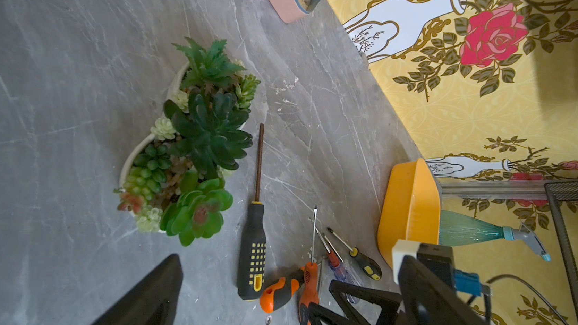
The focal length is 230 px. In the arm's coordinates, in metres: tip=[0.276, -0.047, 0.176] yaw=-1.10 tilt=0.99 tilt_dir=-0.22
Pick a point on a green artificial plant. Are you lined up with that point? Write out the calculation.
Green artificial plant: at (191, 219)
Spot straight below the gripper: (181, 234)
Offset right in the image ≈ 0.005 m
Offset up in the image ≈ 0.011 m
Image right, in the arm's axes = (cos(yaw), sin(yaw)) = (cos(-1.10), sin(-1.10)) = (0.454, -0.891)
Image up, in the arm's axes = (-sin(yaw), cos(yaw)) = (0.891, 0.454)
Move = offset right * image right + offset up * image up = 0.005 * (0.454, -0.891) + 0.011 * (0.891, 0.454) = (0.012, 0.001) m
New position = tip + move = (0.276, -0.047) + (0.012, 0.001) = (0.288, -0.046) m
Distance to move = sqrt(0.012^2 + 0.001^2) = 0.012 m
Lined up (within 0.02 m)? 0.012 < 0.02, so yes
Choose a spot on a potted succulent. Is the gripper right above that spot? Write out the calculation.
Potted succulent: at (177, 167)
Spot straight below the gripper: (181, 234)
Offset right in the image ≈ -0.004 m
Offset up in the image ≈ 0.049 m
Image right, in the arm's axes = (cos(yaw), sin(yaw)) = (cos(-1.10), sin(-1.10)) = (0.454, -0.891)
Image up, in the arm's axes = (-sin(yaw), cos(yaw)) = (0.891, 0.454)
Move = offset right * image right + offset up * image up = -0.004 * (0.454, -0.891) + 0.049 * (0.891, 0.454) = (0.042, 0.026) m
New position = tip + move = (0.276, -0.047) + (0.042, 0.026) = (0.318, -0.021) m
Distance to move = sqrt(0.042^2 + 0.026^2) = 0.049 m
Lined up (within 0.02 m)? 0.049 >= 0.02, so no
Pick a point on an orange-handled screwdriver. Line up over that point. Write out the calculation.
Orange-handled screwdriver: at (309, 270)
Spot straight below the gripper: (181, 234)
Offset right in the image ≈ 0.186 m
Offset up in the image ≈ -0.066 m
Image right, in the arm's axes = (cos(yaw), sin(yaw)) = (cos(-1.10), sin(-1.10)) = (0.454, -0.891)
Image up, in the arm's axes = (-sin(yaw), cos(yaw)) = (0.891, 0.454)
Move = offset right * image right + offset up * image up = 0.186 * (0.454, -0.891) + (-0.066) * (0.891, 0.454) = (0.026, -0.196) m
New position = tip + move = (0.276, -0.047) + (0.026, -0.196) = (0.302, -0.243) m
Distance to move = sqrt(0.026^2 + (-0.196)^2) = 0.198 m
Lined up before the move (within 0.02 m)? 0.198 >= 0.02, so no
